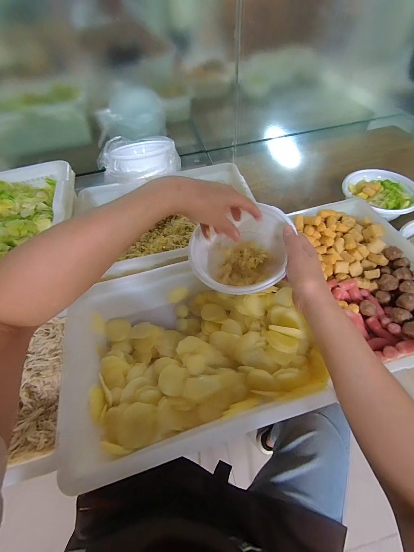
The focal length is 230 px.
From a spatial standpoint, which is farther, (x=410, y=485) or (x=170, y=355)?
(x=170, y=355)

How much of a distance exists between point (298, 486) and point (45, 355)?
1.790 feet

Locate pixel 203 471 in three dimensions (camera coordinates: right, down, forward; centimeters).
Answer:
(-0.7, 41.6, 49.5)

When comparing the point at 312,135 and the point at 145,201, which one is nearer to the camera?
the point at 145,201

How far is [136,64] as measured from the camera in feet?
4.389

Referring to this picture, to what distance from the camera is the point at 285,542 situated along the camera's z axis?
0.409m

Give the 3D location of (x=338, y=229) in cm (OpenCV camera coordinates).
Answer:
(27.4, -9.7, 48.3)

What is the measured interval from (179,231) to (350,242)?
1.147ft

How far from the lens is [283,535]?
0.415m

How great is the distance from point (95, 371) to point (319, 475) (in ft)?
1.560

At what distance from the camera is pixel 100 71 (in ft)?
4.212

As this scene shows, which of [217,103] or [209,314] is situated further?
[217,103]

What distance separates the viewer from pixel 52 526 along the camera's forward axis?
0.427m

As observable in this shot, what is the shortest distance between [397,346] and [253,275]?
248mm

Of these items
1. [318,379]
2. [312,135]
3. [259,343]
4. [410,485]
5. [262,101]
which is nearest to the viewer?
[410,485]

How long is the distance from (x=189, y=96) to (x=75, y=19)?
79.1 centimetres

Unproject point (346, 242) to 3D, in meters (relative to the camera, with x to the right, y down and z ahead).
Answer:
(0.278, -0.067, 0.463)

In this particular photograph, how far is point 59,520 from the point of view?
1.426 feet

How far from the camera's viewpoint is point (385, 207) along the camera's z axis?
548mm

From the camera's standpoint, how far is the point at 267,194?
26.17 inches

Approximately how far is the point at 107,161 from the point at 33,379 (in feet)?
1.835

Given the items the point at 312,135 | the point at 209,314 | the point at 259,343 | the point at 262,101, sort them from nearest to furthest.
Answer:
1. the point at 259,343
2. the point at 209,314
3. the point at 312,135
4. the point at 262,101

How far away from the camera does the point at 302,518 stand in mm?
427
